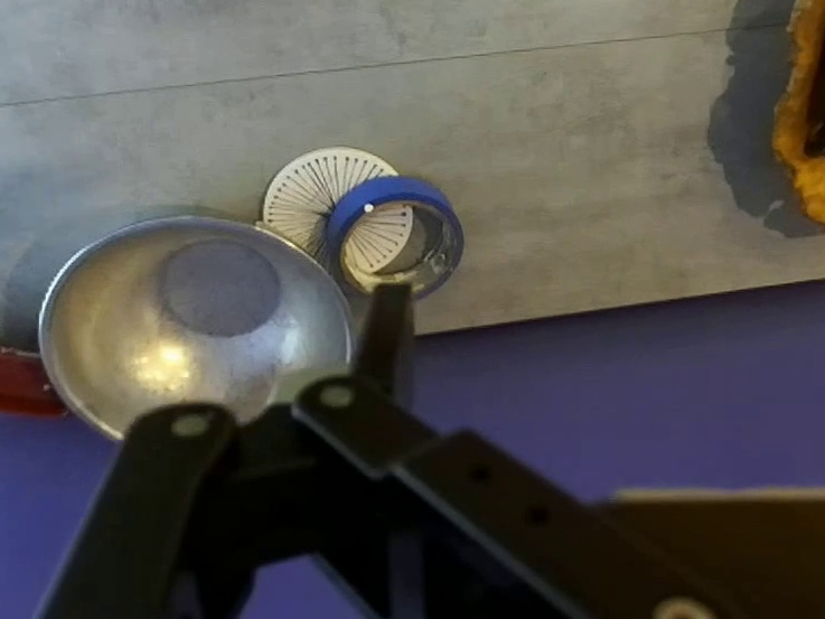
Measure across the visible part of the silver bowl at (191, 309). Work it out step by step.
Actual size ≈ 19.6 cm
Edges: (39, 342), (345, 300)
Size in the image = √((345 - 39)² + (342 - 300)²) = 309 px
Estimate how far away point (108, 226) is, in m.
0.570
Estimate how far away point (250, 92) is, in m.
0.536
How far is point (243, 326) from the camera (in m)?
0.612
